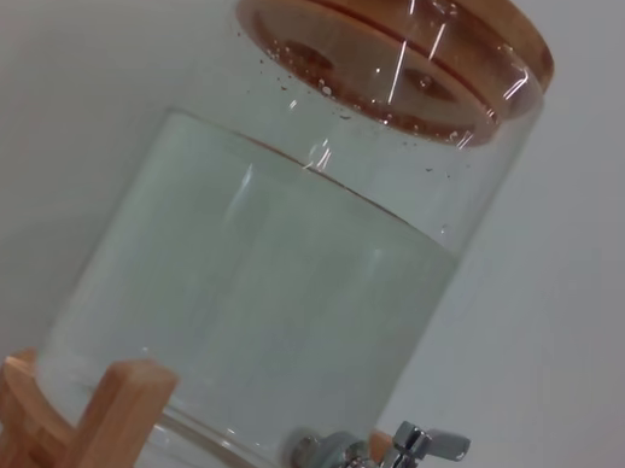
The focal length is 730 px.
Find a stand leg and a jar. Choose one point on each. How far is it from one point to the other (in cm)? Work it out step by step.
Stand leg: at (133, 393), depth ≈ 22.6 cm
Jar: at (304, 203), depth ≈ 26.6 cm
Gap across the image ≈ 8.2 cm
Depth gap = 26.6 - 22.6 = 4.0 cm
Straight-line distance = √(gap across the image² + depth gap²) = √(8.2² + 4.0²) = 9.1 cm
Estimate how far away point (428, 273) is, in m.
0.284
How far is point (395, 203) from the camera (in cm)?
28.2
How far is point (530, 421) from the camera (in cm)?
68.9
